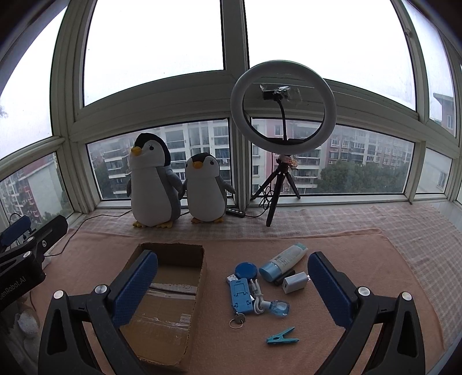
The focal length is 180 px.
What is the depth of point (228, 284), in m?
0.353
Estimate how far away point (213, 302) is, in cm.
31.4
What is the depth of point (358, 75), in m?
0.411
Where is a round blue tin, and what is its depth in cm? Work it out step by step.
Position in the image: (246, 271)
Endpoints: (234, 268), (257, 273)
Span in the image = √((257 - 234)² + (273 - 268)²) = 24 px
True span ≈ 5.1 cm
Distance from the camera = focal length · true span / span in the image = 180 · 5.1 / 24 = 38.2 cm
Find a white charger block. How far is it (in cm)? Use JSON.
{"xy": [294, 282], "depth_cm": 30.7}
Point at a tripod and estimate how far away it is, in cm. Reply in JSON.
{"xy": [282, 115], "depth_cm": 39.9}
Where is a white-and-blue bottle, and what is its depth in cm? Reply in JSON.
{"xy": [284, 261], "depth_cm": 36.7}
